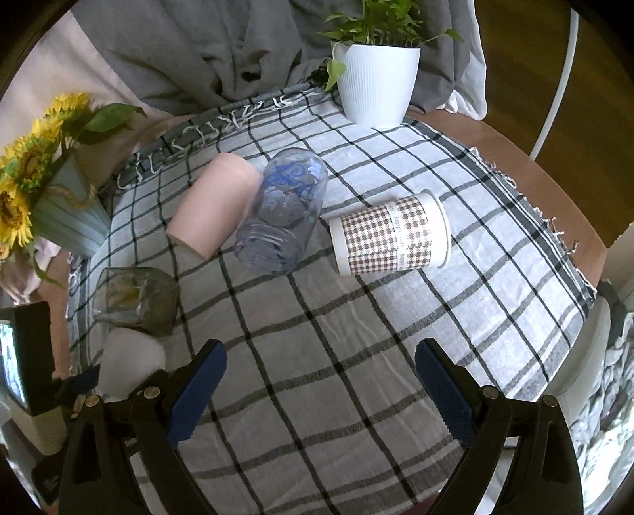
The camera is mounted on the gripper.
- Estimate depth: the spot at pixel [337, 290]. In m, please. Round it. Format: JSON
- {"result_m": 0.22}
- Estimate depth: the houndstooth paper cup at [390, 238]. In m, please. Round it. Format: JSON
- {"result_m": 0.18}
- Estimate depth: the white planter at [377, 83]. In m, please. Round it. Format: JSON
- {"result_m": 0.27}
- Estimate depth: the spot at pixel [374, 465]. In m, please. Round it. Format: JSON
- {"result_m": 0.15}
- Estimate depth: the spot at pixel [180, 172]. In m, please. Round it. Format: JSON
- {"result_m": 0.34}
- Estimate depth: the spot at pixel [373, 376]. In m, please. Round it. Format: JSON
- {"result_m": 0.18}
